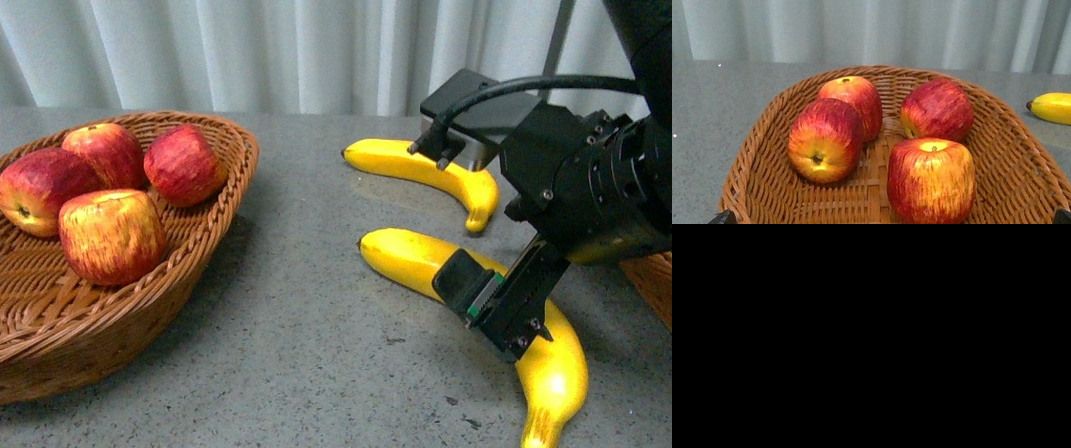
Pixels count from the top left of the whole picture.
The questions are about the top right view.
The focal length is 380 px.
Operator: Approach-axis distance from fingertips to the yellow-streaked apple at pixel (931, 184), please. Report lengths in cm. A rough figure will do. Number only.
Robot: 13
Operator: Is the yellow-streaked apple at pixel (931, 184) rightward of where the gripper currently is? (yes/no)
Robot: Yes.
